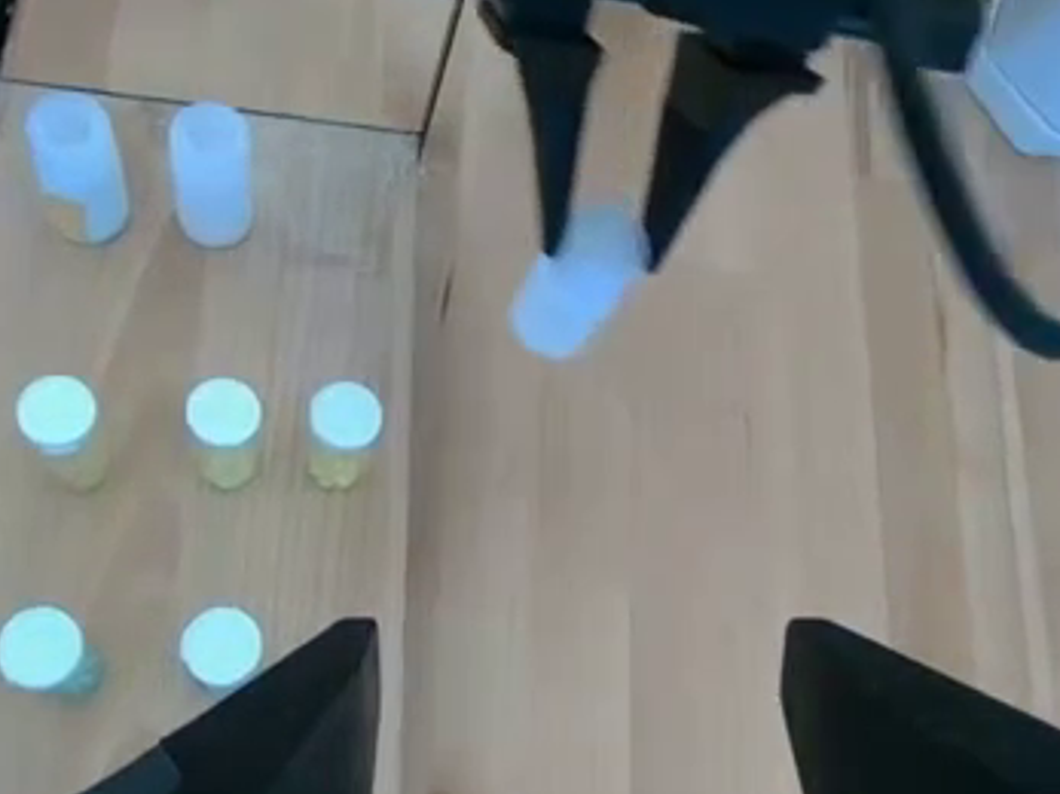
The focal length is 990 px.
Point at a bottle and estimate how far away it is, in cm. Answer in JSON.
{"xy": [566, 297], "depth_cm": 33.9}
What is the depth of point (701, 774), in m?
0.47
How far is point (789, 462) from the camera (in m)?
0.52
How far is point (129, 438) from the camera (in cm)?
40.9
